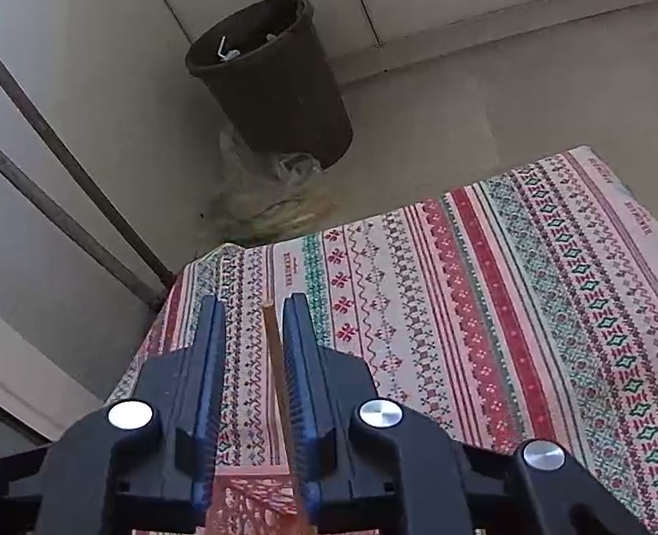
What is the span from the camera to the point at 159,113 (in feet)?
3.115

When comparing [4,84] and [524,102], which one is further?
[524,102]

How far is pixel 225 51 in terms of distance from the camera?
0.968 metres

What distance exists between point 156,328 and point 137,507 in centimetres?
50.2

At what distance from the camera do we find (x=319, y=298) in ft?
1.547

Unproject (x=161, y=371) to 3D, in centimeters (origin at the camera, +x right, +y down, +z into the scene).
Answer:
(-3.0, 2.0, 9.4)

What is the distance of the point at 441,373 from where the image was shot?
1.245 feet

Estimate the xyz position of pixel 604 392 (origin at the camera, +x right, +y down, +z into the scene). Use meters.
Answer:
(0.188, 0.090, 0.320)

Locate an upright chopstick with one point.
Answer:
(278, 382)

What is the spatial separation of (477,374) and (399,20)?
89.6 centimetres

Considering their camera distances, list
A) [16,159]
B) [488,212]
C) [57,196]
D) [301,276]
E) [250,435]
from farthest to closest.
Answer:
[57,196] → [16,159] → [301,276] → [488,212] → [250,435]

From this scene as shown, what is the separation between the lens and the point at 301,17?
33.07 inches

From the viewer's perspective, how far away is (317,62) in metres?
0.906

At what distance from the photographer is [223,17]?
1043mm

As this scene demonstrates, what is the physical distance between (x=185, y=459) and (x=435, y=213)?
430mm

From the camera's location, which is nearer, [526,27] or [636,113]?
[636,113]

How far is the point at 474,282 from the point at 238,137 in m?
0.713

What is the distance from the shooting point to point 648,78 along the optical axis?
835mm
